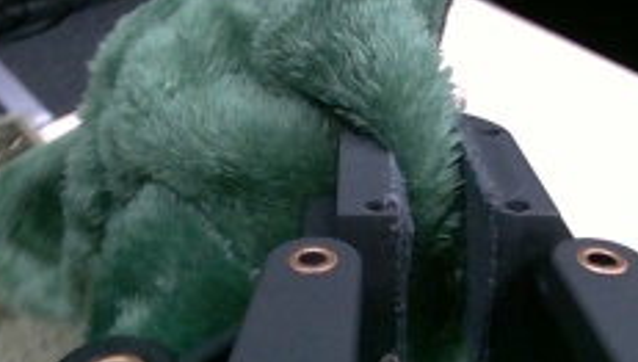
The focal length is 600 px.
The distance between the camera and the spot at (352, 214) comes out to 80 millimetres.
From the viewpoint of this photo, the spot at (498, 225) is 79 millimetres away.
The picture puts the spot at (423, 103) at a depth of 93 millimetres.
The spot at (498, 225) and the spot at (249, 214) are 43 millimetres apart.
